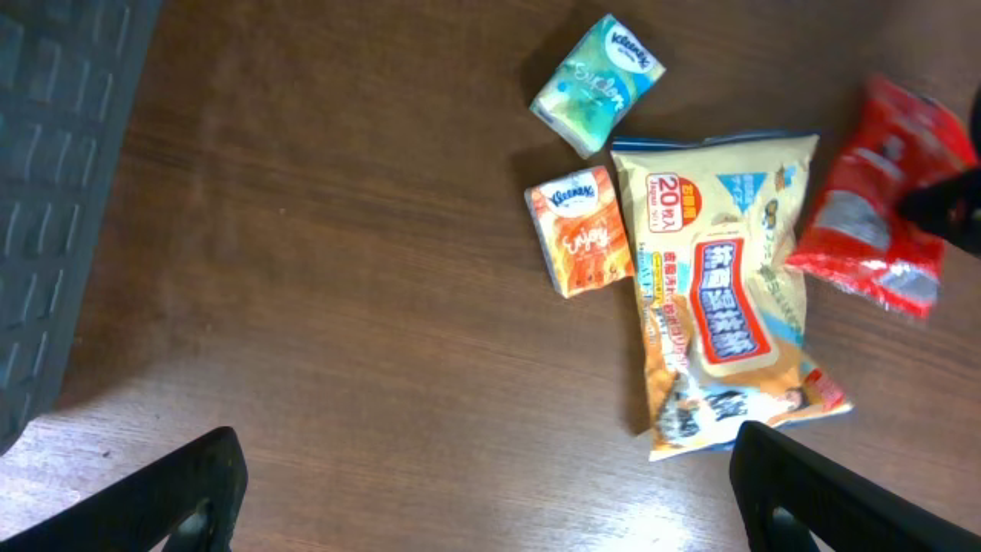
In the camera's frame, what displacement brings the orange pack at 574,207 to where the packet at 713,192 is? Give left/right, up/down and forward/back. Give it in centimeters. 9.1 cm to the right, 1.1 cm up and 0.8 cm forward.
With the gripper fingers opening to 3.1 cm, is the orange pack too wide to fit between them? Yes.
